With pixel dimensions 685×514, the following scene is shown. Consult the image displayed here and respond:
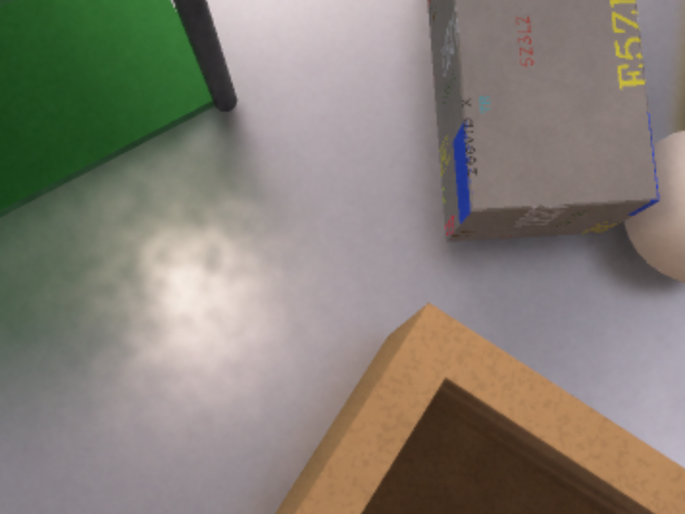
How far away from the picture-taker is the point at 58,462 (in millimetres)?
412

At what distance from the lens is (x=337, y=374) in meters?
0.417

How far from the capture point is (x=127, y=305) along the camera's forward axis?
0.419m

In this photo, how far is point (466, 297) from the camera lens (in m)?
0.422

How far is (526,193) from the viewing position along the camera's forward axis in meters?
0.350

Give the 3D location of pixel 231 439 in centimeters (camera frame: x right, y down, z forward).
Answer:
(-4.3, 7.2, 41.3)

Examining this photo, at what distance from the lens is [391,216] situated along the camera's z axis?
0.425 meters

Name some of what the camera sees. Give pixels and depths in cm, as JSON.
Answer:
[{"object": "box", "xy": [537, 58], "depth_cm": 35.6}]

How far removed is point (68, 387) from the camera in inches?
16.34

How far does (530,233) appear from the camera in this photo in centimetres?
41.5
